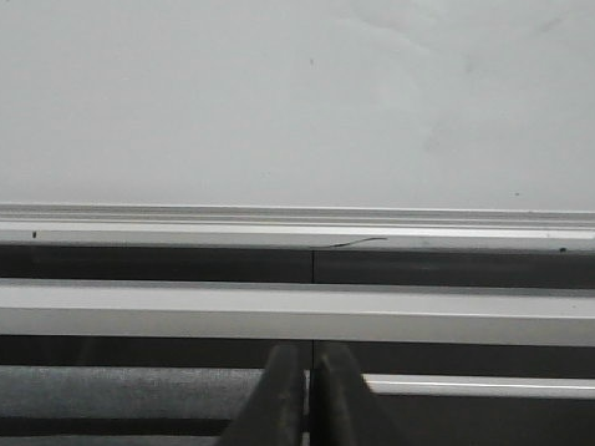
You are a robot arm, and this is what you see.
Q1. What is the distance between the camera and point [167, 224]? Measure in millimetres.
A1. 259 millimetres or so.

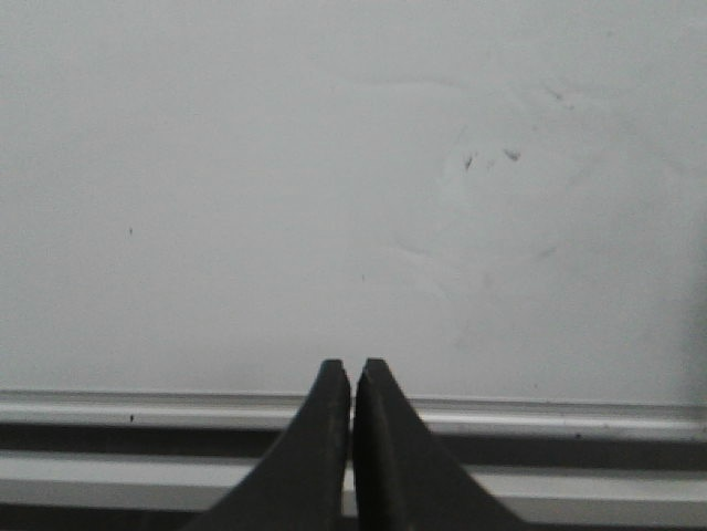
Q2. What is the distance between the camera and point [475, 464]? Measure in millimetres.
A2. 292 millimetres or so.

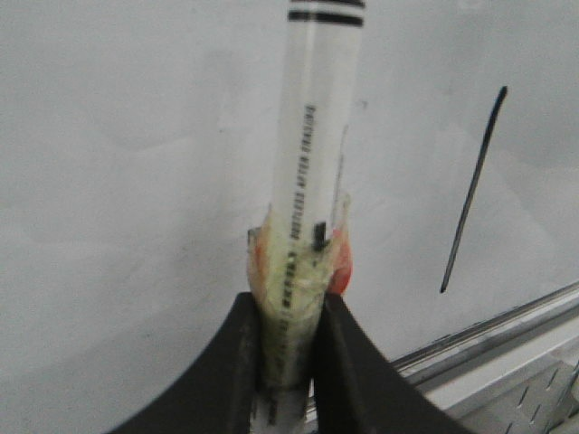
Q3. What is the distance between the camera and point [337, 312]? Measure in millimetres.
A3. 101 millimetres or so.

